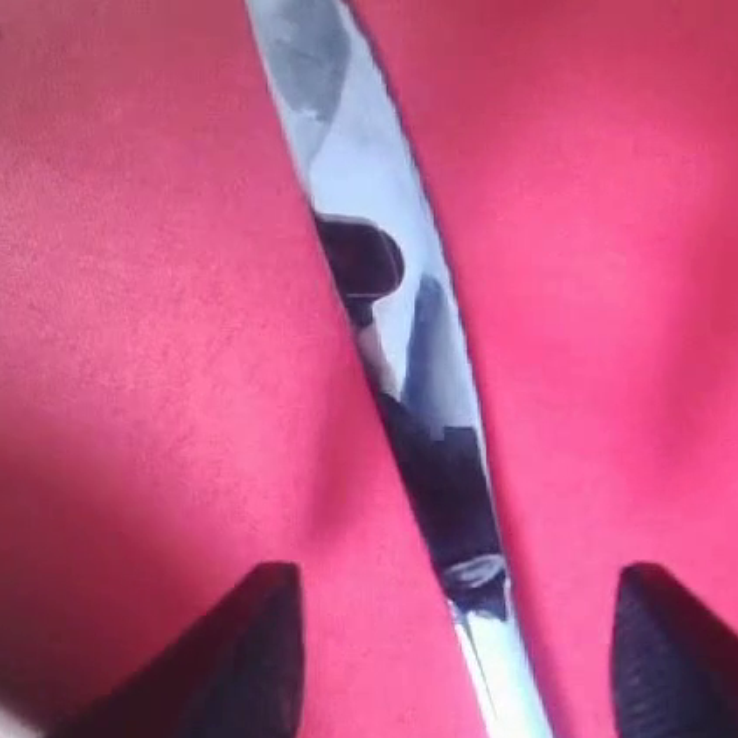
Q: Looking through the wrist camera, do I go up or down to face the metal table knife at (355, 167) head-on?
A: up
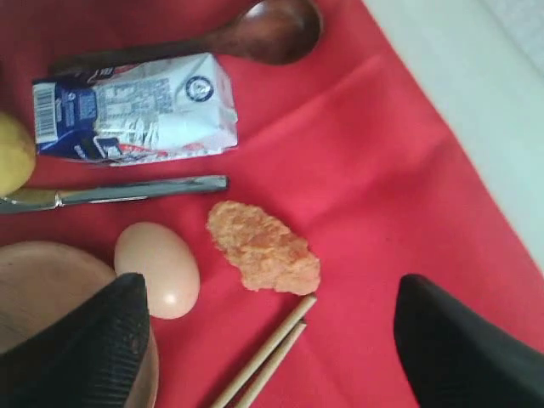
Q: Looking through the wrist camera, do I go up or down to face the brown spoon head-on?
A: up
